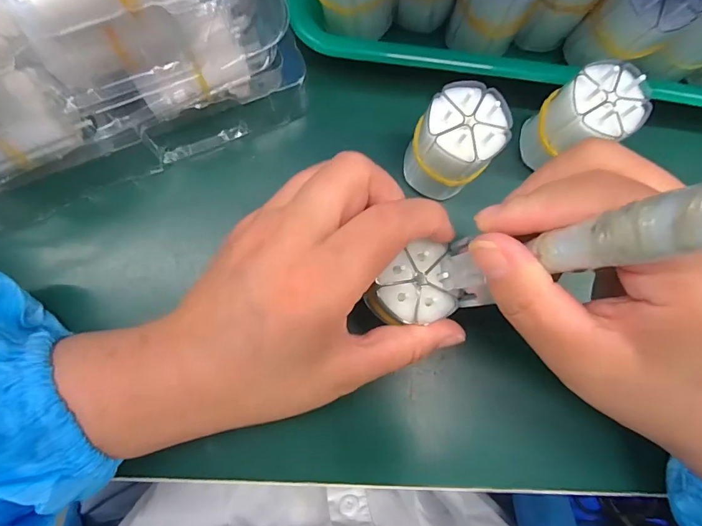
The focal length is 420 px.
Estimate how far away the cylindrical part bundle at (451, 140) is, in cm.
21.8
